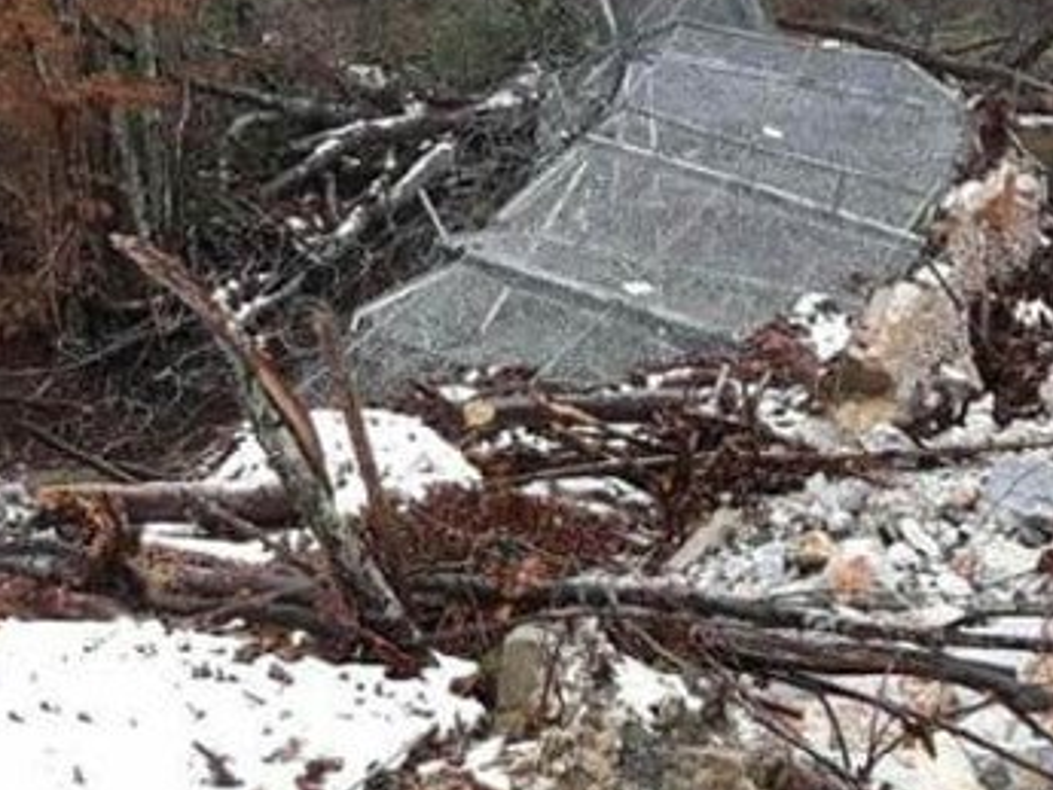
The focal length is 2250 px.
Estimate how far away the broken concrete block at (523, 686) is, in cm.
551.2
